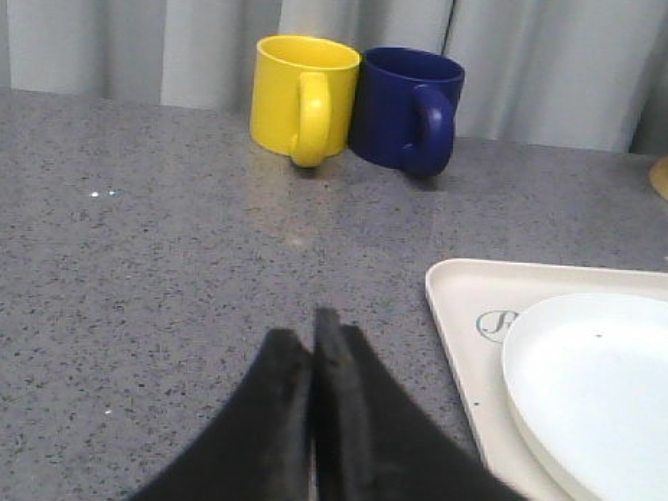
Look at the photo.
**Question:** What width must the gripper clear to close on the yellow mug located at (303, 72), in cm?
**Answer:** 8.4

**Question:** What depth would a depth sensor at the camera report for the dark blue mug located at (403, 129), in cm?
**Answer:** 58.3

